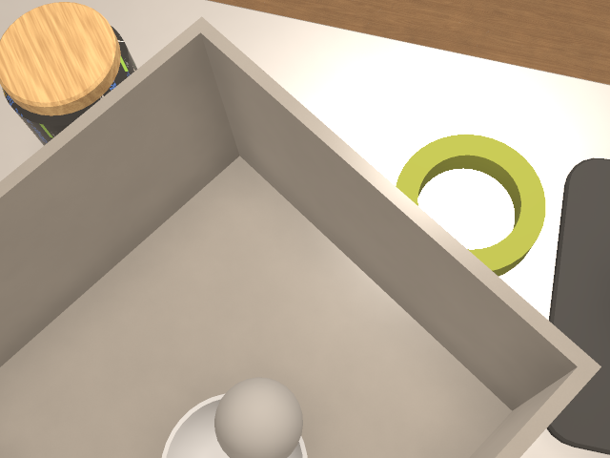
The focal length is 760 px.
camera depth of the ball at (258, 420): 46.2 cm
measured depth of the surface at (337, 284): 57.1 cm
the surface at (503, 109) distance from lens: 61.8 cm
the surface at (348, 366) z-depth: 54.8 cm
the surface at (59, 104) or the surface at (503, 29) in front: the surface at (59, 104)
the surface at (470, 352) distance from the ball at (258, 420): 14.9 cm
